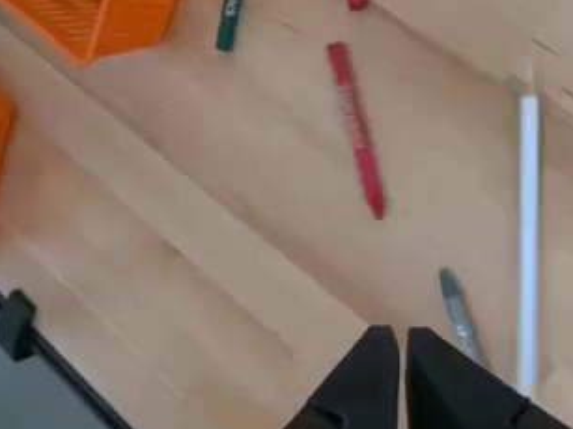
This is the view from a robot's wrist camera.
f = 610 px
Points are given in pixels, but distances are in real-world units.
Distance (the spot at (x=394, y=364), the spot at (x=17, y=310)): 46.3 cm
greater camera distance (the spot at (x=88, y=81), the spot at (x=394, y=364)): the spot at (x=88, y=81)
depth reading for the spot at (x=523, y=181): 25.7 cm
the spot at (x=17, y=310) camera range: 48.7 cm
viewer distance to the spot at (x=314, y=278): 33.1 cm
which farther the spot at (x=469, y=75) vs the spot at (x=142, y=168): the spot at (x=142, y=168)
